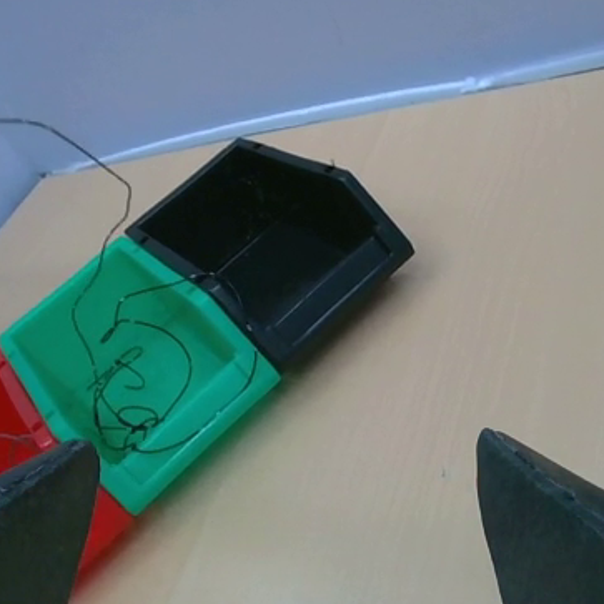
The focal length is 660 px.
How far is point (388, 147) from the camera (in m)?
0.57
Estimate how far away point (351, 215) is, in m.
0.45
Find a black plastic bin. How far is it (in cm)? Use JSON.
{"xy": [277, 232], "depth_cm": 55.2}
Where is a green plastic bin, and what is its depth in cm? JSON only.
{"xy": [132, 365], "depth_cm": 51.7}
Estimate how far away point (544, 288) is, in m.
0.40
